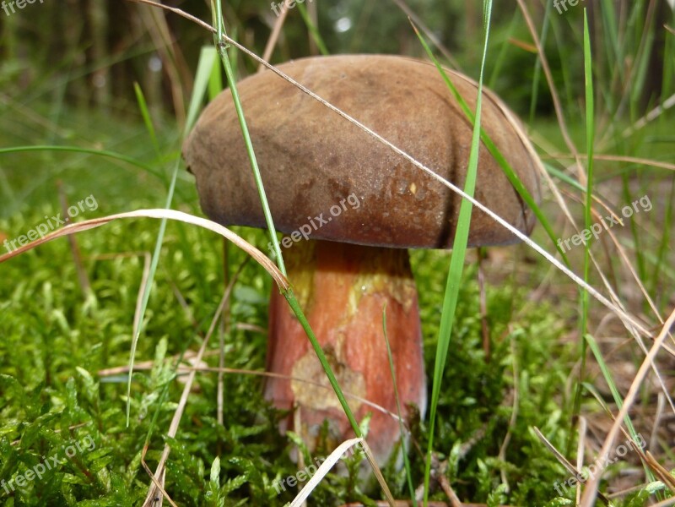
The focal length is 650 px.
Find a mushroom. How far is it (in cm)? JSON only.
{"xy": [356, 217], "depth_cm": 15.6}
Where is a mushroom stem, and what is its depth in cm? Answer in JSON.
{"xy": [348, 340], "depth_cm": 19.9}
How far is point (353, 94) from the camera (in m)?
0.164
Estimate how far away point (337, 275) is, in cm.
19.8
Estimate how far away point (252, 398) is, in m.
0.207
